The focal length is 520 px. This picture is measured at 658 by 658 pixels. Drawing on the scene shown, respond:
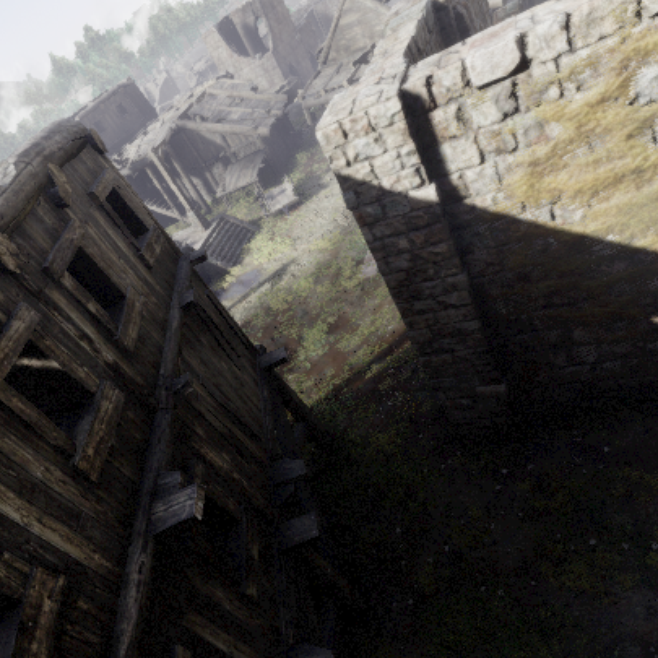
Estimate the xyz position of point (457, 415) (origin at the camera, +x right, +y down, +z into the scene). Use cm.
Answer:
(267, 191, 1135)

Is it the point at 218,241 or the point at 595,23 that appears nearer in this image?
the point at 595,23

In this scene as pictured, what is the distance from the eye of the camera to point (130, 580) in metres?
4.19

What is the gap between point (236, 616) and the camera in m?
5.50

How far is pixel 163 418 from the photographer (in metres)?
6.12

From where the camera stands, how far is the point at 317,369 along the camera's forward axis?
1797 cm

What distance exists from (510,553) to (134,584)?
737 centimetres

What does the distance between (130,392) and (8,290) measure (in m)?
1.75

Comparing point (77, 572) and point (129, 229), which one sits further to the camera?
point (129, 229)

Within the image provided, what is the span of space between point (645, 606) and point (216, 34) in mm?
54990

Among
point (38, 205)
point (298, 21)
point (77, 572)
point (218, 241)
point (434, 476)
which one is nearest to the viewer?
point (77, 572)

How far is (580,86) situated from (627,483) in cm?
631

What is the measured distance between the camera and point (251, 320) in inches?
861

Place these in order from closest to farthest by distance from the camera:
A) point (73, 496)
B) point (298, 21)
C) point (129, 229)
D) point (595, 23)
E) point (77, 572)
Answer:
point (77, 572), point (73, 496), point (595, 23), point (129, 229), point (298, 21)

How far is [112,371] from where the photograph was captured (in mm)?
5805

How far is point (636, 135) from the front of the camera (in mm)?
7415

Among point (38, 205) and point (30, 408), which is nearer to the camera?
point (30, 408)

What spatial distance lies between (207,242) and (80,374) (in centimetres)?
2324

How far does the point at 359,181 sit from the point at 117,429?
5271 millimetres

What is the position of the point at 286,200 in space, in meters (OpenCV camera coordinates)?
(-2.51, -6.76, 29.16)

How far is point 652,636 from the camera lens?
7.22 meters

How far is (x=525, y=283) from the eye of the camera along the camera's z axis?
9.22 metres

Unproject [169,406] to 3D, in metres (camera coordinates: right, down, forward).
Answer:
(-2.04, 1.00, 6.31)
